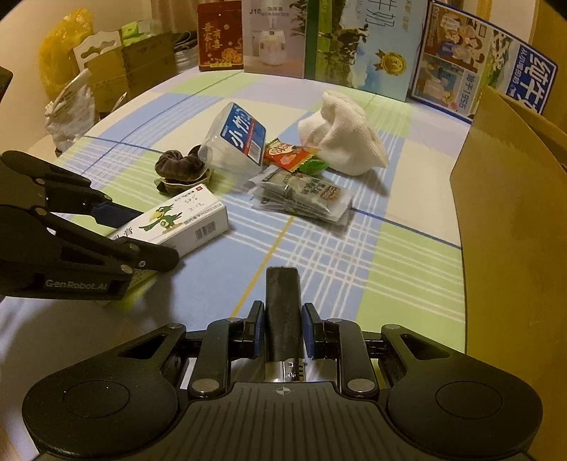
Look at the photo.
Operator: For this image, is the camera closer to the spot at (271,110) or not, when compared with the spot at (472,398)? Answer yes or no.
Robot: No.
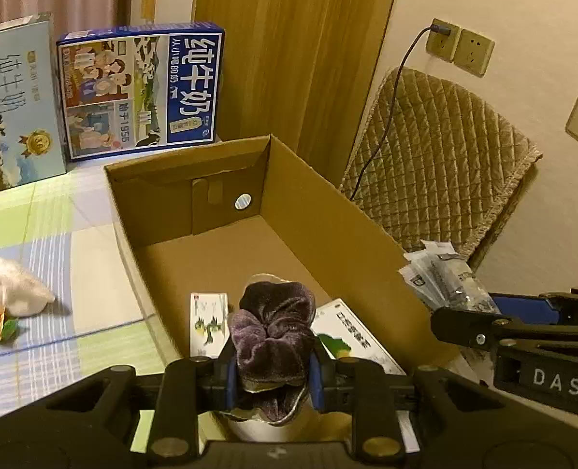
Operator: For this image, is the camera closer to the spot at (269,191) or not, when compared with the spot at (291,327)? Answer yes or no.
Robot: No.
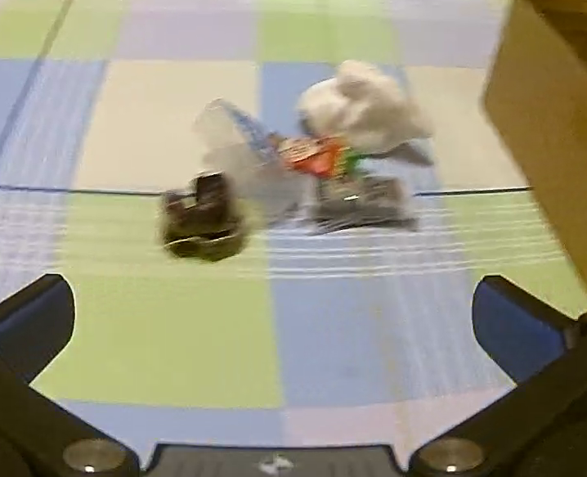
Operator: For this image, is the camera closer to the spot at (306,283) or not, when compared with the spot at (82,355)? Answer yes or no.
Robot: No.
